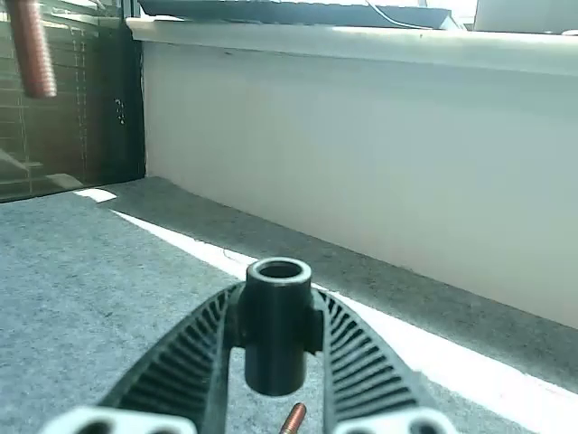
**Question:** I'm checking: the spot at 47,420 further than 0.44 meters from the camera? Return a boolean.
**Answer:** false

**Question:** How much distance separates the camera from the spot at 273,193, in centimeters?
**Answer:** 61.5

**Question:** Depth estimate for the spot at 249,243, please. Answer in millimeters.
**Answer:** 545

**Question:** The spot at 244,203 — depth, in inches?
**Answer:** 25.8

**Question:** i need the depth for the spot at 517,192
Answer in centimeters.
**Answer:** 42.1

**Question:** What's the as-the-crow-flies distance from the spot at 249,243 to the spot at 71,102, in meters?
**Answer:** 0.387

